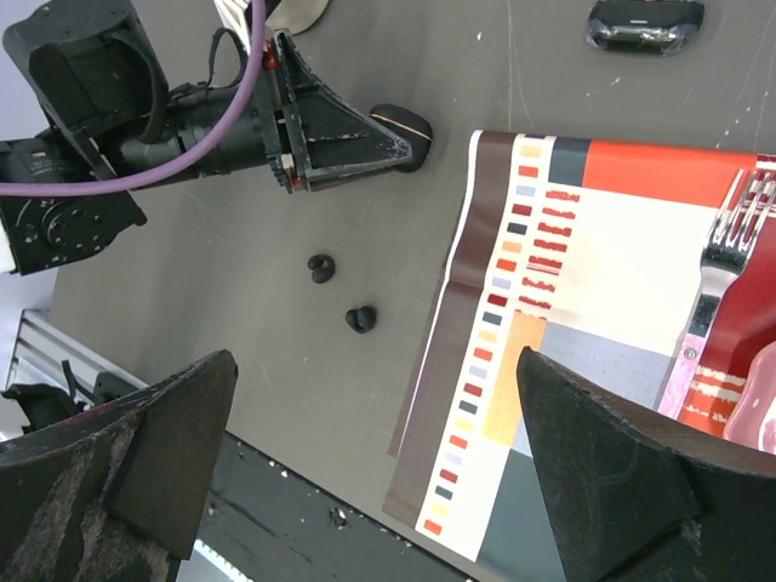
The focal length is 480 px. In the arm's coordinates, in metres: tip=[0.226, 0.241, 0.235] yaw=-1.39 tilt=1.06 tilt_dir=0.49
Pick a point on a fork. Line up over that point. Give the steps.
Fork: pixel (736, 227)
Spot straight below the gripper: (525, 354)
Gap right in the picture: about 0.130 m
Gap up in the picture: about 0.078 m
Picture right, in the arm's axes = (cos(yaw), sin(yaw)) = (cos(-1.39), sin(-1.39)) = (0.180, -0.984)
Picture up, in the arm's axes = (-sin(yaw), cos(yaw)) = (0.984, 0.180)
Move = gap right * picture right + gap up * picture up = 0.130 * (0.180, -0.984) + 0.078 * (0.984, 0.180) = (0.100, -0.114) m
Goal = tip + move = (0.226, 0.241) + (0.100, -0.114) = (0.326, 0.127) m
Length of the move = sqrt(0.100^2 + (-0.114)^2) = 0.152 m
Lined up to begin with (within 0.02 m)? 0.152 >= 0.02, so no
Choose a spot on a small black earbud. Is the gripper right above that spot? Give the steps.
Small black earbud: pixel (321, 266)
Spot straight below the gripper: (525, 354)
Gap right in the picture: about -0.176 m
Gap up in the picture: about 0.077 m
Picture right, in the arm's axes = (cos(yaw), sin(yaw)) = (cos(-1.39), sin(-1.39)) = (0.180, -0.984)
Picture up, in the arm's axes = (-sin(yaw), cos(yaw)) = (0.984, 0.180)
Move = gap right * picture right + gap up * picture up = -0.176 * (0.180, -0.984) + 0.077 * (0.984, 0.180) = (0.044, 0.187) m
Goal = tip + move = (0.226, 0.241) + (0.044, 0.187) = (0.270, 0.428) m
Length of the move = sqrt(0.044^2 + 0.187^2) = 0.192 m
Lined up (within 0.02 m)? 0.192 >= 0.02, so no
